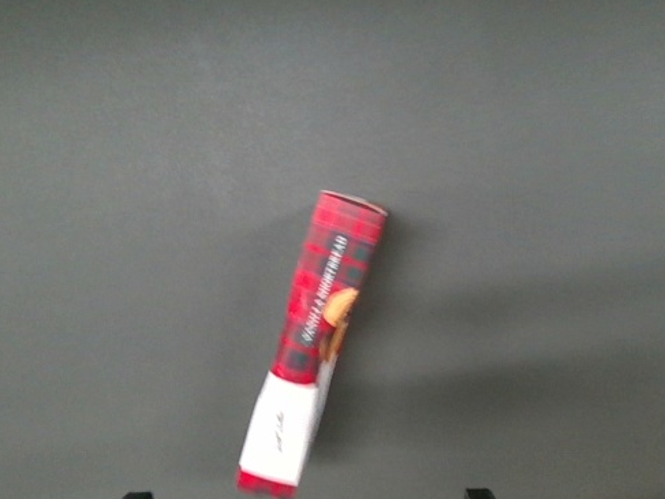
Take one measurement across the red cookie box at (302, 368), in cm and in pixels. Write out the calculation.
Real span ≈ 20.6 cm
Edge pixels: (264, 494), (355, 199)
Apparent span = √((355 - 264)² + (494 - 199)²) = 309 px
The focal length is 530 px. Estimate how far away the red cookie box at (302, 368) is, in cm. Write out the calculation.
Distance = focal length · real span / apparent span = 530 · 20.6 / 309 = 35.3 cm
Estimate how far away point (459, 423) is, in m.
0.452
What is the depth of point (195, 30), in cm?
38.9
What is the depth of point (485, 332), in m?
0.432
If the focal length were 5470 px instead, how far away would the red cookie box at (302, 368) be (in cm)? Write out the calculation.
Distance = focal length · real span / apparent span = 5470 · 20.6 / 309 = 364.7 cm
